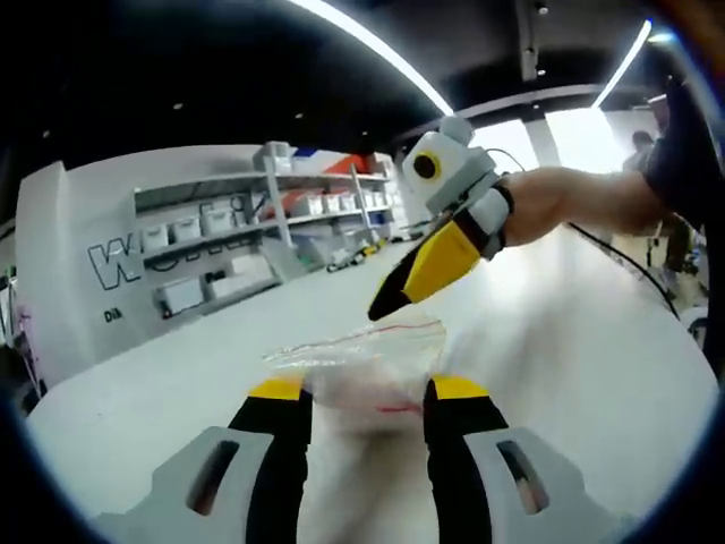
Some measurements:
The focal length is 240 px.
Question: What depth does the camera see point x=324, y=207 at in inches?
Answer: 119.0 inches.

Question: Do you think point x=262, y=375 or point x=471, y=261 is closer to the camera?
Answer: Point x=471, y=261.

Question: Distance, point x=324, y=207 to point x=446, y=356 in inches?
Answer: 119.3 inches.

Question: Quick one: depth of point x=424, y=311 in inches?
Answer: 13.3 inches.

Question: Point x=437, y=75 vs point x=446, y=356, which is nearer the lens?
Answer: Point x=446, y=356.

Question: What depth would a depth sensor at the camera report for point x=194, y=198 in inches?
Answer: 79.1 inches.

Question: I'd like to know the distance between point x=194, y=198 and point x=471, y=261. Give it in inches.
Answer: 110.6 inches.

